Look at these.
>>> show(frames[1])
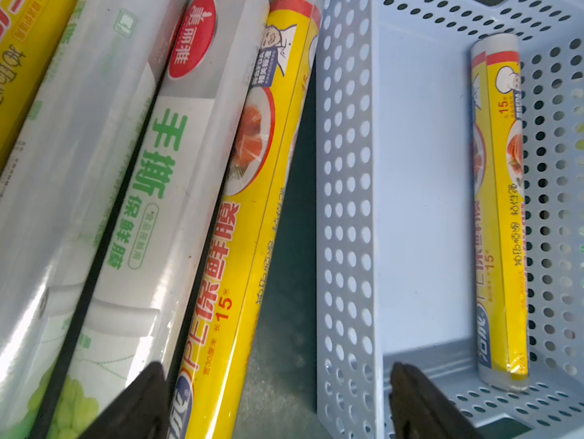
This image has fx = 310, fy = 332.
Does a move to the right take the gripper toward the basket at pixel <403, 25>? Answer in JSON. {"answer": true}
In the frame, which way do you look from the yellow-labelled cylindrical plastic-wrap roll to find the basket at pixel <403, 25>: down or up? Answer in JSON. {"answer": "up"}
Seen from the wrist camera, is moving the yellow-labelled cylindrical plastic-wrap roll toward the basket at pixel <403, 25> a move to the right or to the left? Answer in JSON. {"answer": "left"}
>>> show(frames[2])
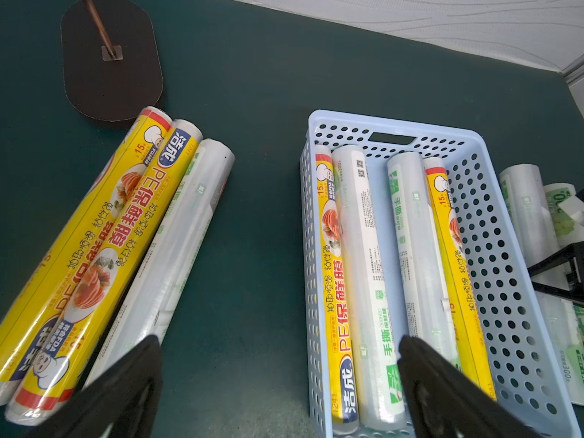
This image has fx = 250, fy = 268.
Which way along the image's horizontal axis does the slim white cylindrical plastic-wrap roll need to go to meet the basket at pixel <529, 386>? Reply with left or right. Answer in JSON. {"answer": "right"}
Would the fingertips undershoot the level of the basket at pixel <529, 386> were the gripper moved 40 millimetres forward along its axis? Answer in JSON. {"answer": true}
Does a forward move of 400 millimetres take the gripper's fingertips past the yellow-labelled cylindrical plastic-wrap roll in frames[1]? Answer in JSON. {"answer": true}
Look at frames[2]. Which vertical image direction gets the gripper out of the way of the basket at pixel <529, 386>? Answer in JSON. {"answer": "up"}
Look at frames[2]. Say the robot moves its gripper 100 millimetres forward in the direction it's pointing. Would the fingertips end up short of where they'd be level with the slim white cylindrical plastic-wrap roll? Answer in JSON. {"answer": false}
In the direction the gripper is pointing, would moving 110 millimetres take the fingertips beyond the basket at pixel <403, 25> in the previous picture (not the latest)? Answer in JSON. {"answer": false}
